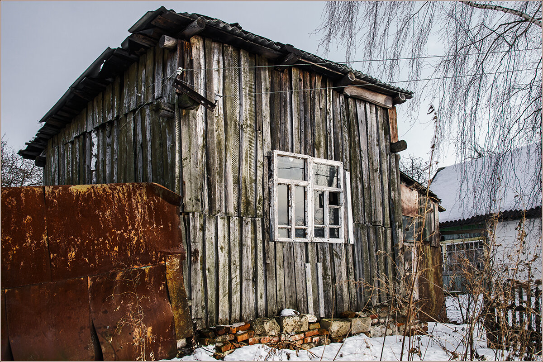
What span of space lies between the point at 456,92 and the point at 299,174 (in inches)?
99.9

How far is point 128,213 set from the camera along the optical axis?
4.07 meters

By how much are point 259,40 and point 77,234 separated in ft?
11.5

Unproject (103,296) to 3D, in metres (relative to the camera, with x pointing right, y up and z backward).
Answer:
(-1.57, -1.08, -3.74)

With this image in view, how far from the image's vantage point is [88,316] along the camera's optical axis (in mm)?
3615

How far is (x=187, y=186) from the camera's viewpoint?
16.3ft

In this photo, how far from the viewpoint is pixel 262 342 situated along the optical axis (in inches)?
203

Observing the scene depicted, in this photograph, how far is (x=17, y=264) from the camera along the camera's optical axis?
3.37m

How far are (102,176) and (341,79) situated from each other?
14.5 feet

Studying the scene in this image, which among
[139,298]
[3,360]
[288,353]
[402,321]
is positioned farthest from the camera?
[402,321]

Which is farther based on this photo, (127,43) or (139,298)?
(127,43)

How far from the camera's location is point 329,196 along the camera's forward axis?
22.0 feet

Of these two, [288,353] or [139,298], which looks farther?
[288,353]

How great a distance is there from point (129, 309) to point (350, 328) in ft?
11.7

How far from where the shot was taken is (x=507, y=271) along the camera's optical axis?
4.31 meters

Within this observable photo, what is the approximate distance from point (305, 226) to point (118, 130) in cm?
338

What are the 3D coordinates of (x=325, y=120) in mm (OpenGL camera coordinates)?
(902, 1017, -6742)

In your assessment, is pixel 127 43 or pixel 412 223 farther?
pixel 127 43

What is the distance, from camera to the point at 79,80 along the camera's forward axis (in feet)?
22.3

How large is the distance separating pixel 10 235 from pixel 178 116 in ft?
7.67

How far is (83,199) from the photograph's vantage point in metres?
3.82

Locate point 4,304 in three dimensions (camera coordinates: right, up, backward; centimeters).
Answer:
(-216, -100, -324)

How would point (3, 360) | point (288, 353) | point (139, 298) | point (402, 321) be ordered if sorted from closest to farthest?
point (3, 360)
point (139, 298)
point (288, 353)
point (402, 321)
